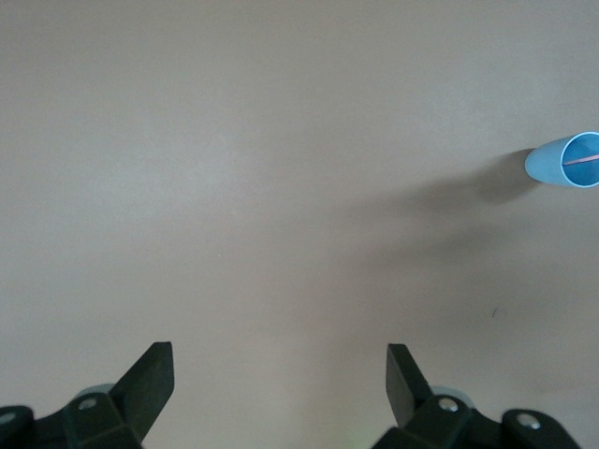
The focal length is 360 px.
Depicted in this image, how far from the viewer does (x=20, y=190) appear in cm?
61.4

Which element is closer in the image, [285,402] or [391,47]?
[391,47]

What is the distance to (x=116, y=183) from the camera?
61.3 cm

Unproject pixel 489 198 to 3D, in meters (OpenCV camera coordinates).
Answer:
(0.320, -0.051, 0.619)

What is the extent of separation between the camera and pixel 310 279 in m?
0.635

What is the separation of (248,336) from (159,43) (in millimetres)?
516

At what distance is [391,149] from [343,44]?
18.8 centimetres

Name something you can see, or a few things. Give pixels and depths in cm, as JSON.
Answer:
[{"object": "cup", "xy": [552, 164], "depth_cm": 53.3}, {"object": "pink chopstick", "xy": [582, 160], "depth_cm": 55.8}]

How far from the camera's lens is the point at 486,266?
633mm

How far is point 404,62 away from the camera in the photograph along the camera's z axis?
23.26 inches

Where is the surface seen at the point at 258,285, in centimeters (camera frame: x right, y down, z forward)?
(-7.6, 10.0, 63.6)

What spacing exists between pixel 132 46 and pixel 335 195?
16.21 inches

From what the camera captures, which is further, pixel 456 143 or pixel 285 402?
pixel 285 402

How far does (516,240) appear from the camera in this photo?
24.74 inches

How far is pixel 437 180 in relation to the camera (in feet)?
2.017

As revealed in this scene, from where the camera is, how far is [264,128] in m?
0.603

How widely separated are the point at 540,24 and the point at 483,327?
51.7 centimetres
